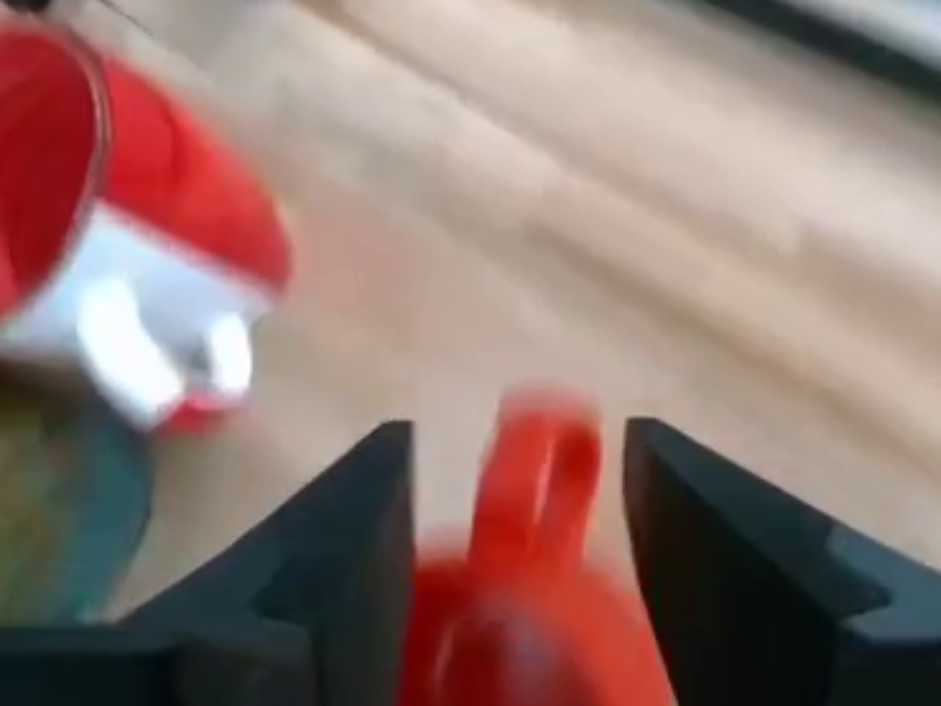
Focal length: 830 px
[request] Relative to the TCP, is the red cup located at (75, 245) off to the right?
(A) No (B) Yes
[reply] A
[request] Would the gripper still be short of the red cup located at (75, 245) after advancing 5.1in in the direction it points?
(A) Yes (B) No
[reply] B
